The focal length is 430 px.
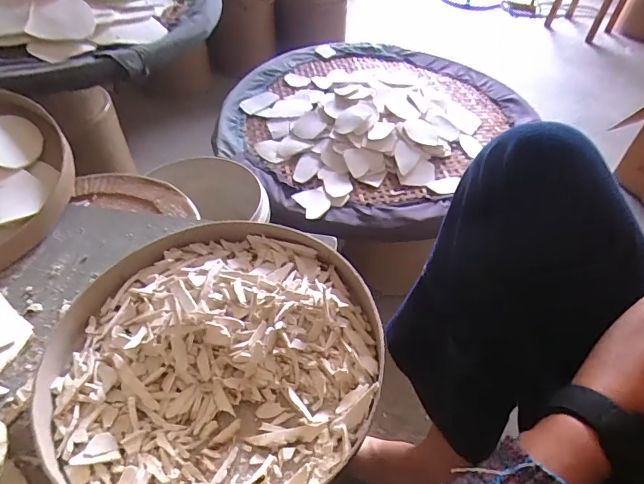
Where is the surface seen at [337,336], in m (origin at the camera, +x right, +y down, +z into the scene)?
(0.015, 0.092, 0.414)

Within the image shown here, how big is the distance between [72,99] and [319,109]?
1.881ft

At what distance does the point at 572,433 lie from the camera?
0.265 m

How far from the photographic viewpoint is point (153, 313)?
0.414 metres

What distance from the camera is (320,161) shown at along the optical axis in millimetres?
980

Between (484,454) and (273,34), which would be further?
(273,34)

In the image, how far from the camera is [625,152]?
126.0 centimetres

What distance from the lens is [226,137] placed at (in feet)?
3.572

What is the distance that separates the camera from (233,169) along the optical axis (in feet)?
3.028

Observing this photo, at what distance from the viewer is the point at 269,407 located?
1.243 ft

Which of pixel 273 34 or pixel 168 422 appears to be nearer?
pixel 168 422

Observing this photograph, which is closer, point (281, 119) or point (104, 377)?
point (104, 377)

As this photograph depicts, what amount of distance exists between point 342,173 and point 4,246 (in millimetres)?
640

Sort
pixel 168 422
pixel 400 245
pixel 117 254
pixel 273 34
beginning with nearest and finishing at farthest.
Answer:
pixel 168 422
pixel 117 254
pixel 400 245
pixel 273 34

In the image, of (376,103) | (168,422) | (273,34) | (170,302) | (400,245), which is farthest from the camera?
(273,34)

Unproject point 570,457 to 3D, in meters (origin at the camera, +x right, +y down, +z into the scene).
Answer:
(0.150, 0.130, 0.257)

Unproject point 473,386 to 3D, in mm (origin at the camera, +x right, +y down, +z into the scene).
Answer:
(165, 157, 464)

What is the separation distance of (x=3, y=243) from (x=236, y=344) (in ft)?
1.092

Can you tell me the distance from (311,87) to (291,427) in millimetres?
985

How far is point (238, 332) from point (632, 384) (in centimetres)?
30.4

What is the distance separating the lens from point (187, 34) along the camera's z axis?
3.353 feet

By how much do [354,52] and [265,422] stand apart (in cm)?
108.8

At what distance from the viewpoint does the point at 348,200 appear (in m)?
0.920
